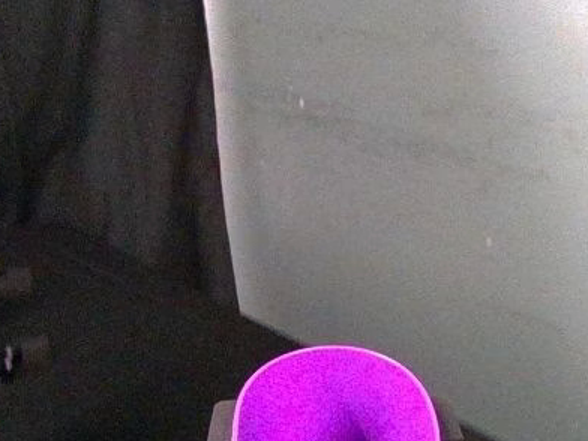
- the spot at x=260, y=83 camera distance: 941 mm.
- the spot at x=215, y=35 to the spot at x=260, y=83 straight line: 126 mm.
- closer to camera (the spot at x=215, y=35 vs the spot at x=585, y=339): The spot at x=585, y=339.
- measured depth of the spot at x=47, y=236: 860 mm.
